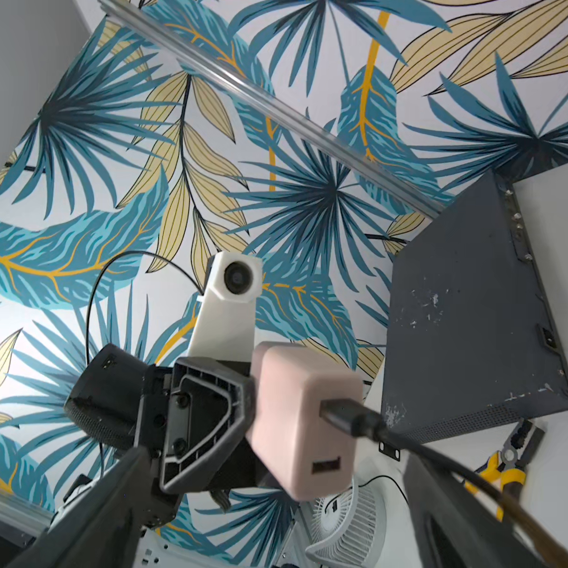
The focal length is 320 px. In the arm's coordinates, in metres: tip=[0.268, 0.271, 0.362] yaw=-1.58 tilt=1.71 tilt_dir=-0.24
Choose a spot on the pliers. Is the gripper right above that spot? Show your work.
Pliers: pixel (506, 466)
Going straight down, the gripper lands: right of the image
Gap right in the image ~ -0.032 m
Gap up in the image ~ 0.242 m
Image right, in the arm's axes = (cos(yaw), sin(yaw)) = (cos(-1.58), sin(-1.58)) = (-0.009, -1.000)
Image up, in the arm's axes = (-sin(yaw), cos(yaw)) = (1.000, -0.009)
Move = gap right * image right + gap up * image up = -0.032 * (-0.009, -1.000) + 0.242 * (1.000, -0.009) = (0.242, 0.030) m
Goal = tip + move = (0.268, 0.271) + (0.242, 0.030) = (0.510, 0.301) m
Length of the move = sqrt(0.242**2 + 0.030**2) = 0.244 m
Lined up (within 0.02 m)? 0.244 >= 0.02, so no
